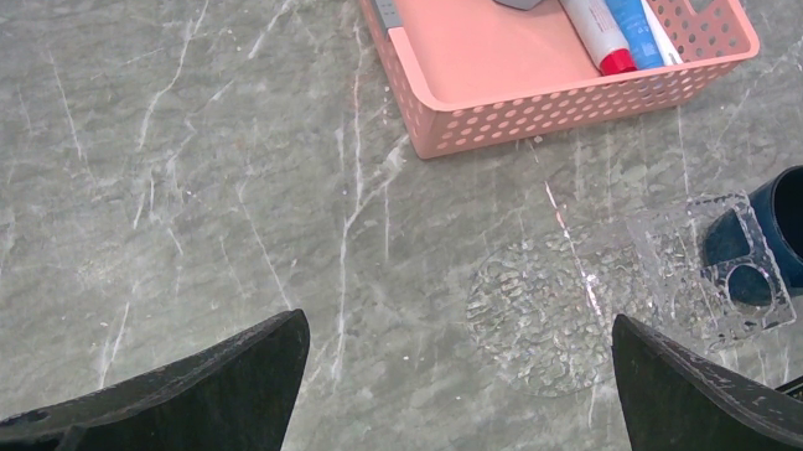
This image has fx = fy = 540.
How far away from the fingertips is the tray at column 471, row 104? 0.221 meters
